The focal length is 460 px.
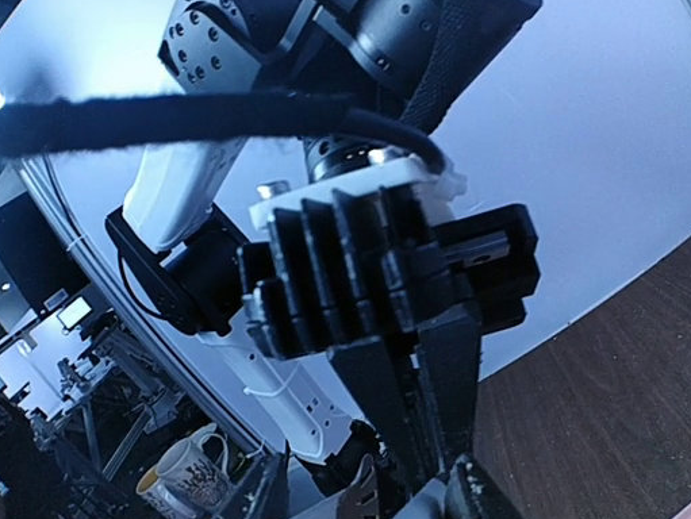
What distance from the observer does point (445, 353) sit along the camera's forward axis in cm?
13.4

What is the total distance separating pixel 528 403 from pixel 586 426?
0.102 meters

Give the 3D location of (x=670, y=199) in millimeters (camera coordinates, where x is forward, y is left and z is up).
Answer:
(577, -497, 85)

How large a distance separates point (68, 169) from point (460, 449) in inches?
28.61

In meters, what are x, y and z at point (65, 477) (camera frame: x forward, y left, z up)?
(2.345, 1.790, -1.422)

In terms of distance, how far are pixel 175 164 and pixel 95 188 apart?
0.457 m

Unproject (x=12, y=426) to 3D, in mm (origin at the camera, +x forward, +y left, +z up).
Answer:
(2386, 2225, -1152)

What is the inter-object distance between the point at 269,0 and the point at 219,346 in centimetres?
30.5

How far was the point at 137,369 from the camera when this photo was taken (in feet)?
4.213

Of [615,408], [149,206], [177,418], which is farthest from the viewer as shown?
[177,418]

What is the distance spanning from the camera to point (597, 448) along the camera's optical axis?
0.404 metres

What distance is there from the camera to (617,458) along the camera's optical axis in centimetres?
37.6

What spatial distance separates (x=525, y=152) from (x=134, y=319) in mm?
653

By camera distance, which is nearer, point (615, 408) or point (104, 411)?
point (615, 408)

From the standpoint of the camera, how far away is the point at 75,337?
11.207 ft

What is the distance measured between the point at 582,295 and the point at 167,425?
114.5 cm

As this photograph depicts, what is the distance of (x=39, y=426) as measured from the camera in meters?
2.559

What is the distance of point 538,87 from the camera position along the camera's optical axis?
21.59 inches

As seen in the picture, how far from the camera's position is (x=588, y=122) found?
55.7 centimetres

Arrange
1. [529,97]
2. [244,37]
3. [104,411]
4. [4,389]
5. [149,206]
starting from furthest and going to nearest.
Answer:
1. [104,411]
2. [4,389]
3. [529,97]
4. [149,206]
5. [244,37]

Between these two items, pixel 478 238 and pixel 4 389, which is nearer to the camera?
pixel 478 238

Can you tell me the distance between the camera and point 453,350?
134 millimetres

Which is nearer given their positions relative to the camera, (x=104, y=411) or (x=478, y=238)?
(x=478, y=238)
